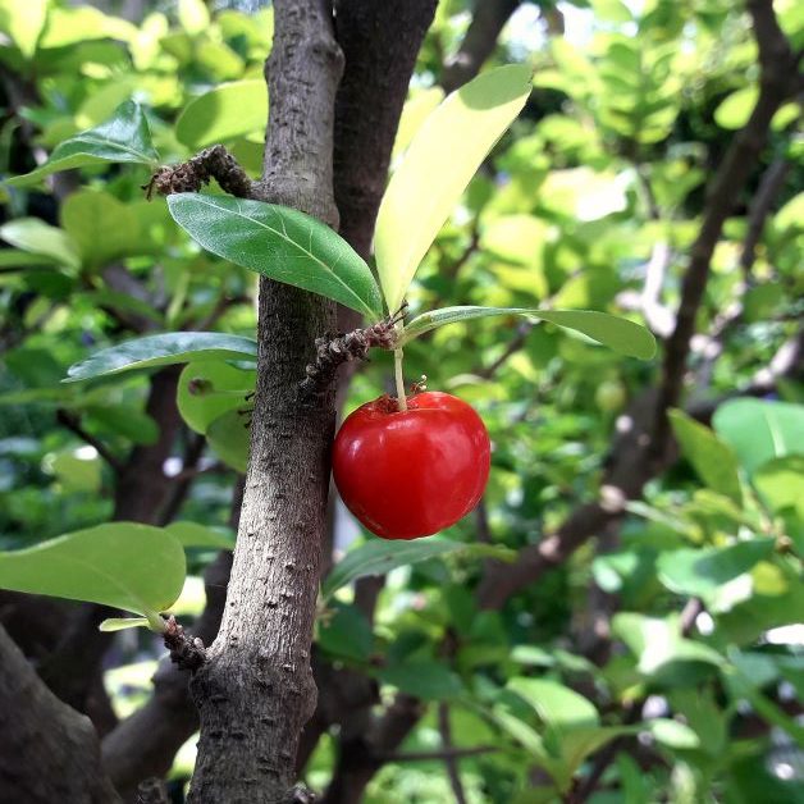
the elongated leaf at x=561, y=318 camera distance	17.8 centimetres
camera-to-yellow-green leaf at x=442, y=172 distance	19.2 centimetres
the red cherry at x=411, y=464 depth estimate	18.6 centimetres
depth offset the spot at pixel x=362, y=14 relative to the spot at pixel x=225, y=211	4.0 centimetres
